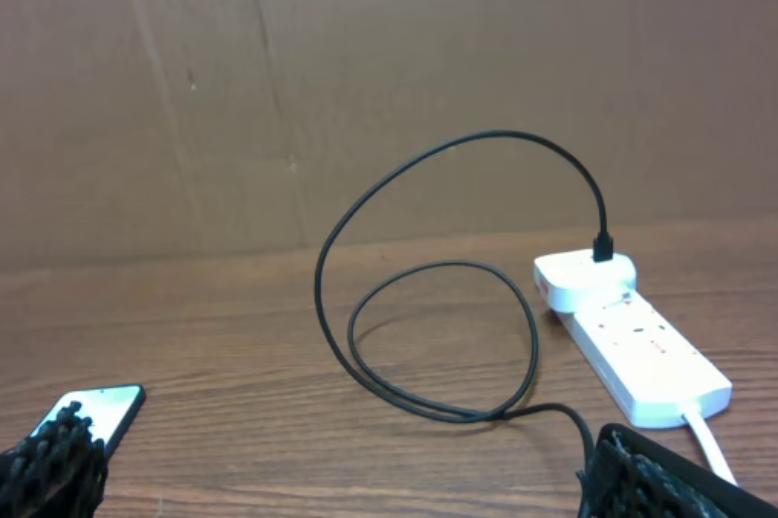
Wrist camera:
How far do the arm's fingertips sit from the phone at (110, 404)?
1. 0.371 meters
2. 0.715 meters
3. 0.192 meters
1
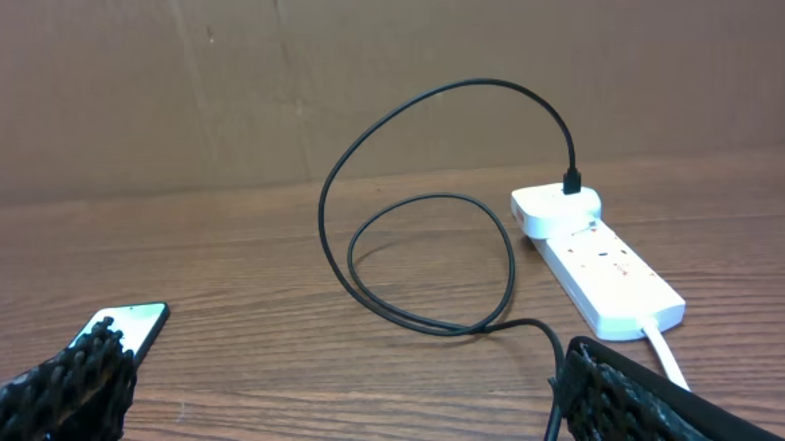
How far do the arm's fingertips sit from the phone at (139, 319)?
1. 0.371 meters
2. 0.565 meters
1
